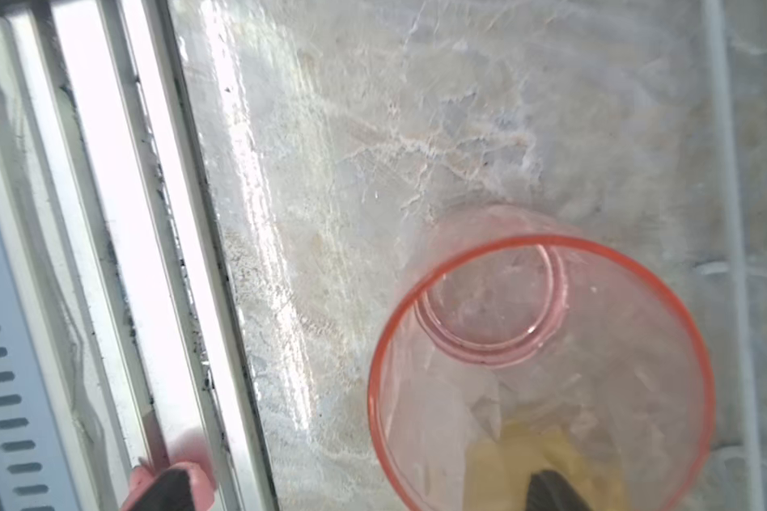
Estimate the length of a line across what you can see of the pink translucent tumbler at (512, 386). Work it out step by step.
Real span ≈ 14.2 cm
Endpoints: (386, 325), (695, 475)
Apparent span = √((695 − 386)² + (475 − 325)²) = 343 px
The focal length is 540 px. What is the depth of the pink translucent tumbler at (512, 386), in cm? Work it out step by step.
Distance from the camera = focal length × real span / apparent span = 540 × 14.2 / 343 = 22.4 cm
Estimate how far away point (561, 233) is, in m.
0.22
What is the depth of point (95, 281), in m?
0.24
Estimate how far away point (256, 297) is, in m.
0.23
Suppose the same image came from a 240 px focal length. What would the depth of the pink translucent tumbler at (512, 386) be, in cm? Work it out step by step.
Distance from the camera = focal length × real span / apparent span = 240 × 14.2 / 343 = 9.9 cm
